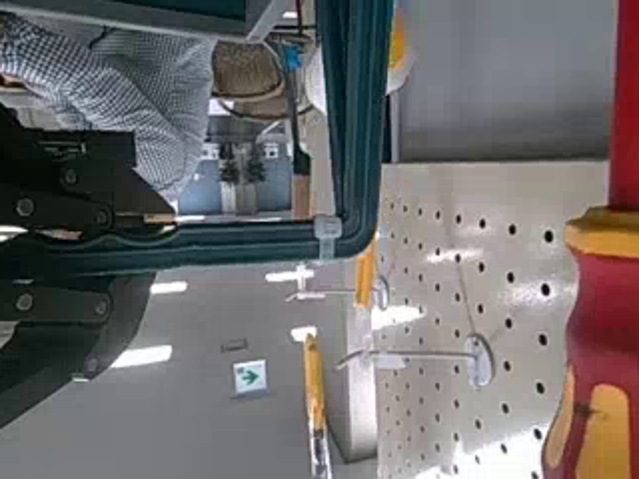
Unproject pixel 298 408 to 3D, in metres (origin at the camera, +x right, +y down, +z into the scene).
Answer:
(-0.139, 1.149, 2.941)

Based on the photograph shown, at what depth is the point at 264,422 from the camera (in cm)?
286.2

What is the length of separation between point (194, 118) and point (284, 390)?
92.89 inches

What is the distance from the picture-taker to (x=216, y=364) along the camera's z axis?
3.062 metres

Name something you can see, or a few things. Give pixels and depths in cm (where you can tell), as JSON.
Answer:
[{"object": "teal bar", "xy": [204, 242]}, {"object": "checked shirt", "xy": [114, 92], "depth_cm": 88.6}]

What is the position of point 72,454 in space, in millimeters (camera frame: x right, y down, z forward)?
(-1459, 1279, 2647)

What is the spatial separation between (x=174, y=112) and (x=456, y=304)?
89.2 cm

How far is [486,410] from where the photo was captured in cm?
28.8

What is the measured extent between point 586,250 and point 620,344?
0.020 metres

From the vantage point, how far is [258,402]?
9.642 feet

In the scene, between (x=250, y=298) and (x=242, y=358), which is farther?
(x=250, y=298)

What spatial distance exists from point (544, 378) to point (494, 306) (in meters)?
0.054

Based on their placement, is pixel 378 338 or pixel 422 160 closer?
pixel 422 160

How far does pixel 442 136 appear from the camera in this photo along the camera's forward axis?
0.372 m

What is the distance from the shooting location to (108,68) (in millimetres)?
874

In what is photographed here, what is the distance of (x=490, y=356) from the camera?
0.277 metres

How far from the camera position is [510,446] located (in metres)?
0.265
